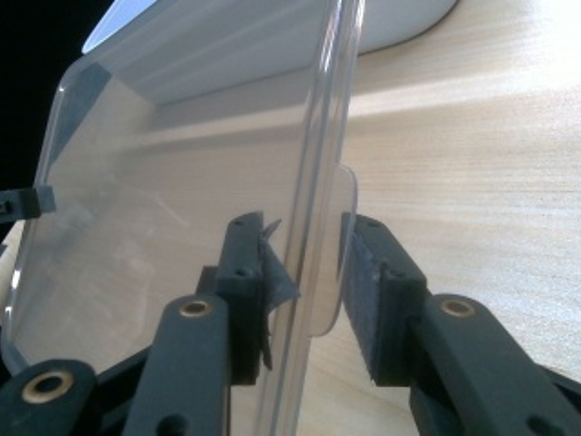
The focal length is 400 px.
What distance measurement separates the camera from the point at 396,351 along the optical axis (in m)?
0.073

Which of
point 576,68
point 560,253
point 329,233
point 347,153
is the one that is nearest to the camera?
point 329,233

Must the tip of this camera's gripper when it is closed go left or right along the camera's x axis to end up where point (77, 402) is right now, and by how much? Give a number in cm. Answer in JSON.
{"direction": "left", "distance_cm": 3.0}

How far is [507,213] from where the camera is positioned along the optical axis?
0.134m

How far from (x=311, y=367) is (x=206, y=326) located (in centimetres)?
9.3

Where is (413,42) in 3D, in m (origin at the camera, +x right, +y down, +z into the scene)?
(0.062, -0.089, 0.204)

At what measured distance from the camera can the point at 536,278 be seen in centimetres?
12.0

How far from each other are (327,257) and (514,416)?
0.049 meters

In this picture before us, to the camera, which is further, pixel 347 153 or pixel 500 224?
pixel 347 153

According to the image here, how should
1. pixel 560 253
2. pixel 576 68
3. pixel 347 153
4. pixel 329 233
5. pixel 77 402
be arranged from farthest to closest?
1. pixel 347 153
2. pixel 576 68
3. pixel 560 253
4. pixel 329 233
5. pixel 77 402

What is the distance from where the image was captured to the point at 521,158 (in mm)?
141

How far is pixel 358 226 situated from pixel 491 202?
7.1cm

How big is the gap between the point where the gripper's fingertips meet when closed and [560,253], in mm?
77

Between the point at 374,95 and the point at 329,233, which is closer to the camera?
the point at 329,233

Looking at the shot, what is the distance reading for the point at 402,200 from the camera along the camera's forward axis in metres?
0.160

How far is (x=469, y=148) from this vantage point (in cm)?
15.5

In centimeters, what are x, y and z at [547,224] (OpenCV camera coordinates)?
(7.9, 0.2, 12.6)

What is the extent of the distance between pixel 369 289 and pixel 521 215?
3.20 inches

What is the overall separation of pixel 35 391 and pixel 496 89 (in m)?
0.176

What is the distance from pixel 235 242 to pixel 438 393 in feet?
0.157

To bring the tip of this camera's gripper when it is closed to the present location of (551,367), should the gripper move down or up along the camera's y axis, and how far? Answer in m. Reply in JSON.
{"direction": "down", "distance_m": 0.033}

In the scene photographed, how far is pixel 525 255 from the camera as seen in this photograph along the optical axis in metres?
0.125

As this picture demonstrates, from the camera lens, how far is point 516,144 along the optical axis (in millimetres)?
145

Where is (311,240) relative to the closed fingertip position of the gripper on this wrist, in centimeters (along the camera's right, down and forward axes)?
(0.3, -0.1, -2.4)

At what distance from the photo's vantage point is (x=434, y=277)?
0.449 feet

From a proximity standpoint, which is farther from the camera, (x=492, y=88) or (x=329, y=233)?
(x=492, y=88)

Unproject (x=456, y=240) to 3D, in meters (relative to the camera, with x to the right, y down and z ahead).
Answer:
(0.057, 0.008, 0.139)
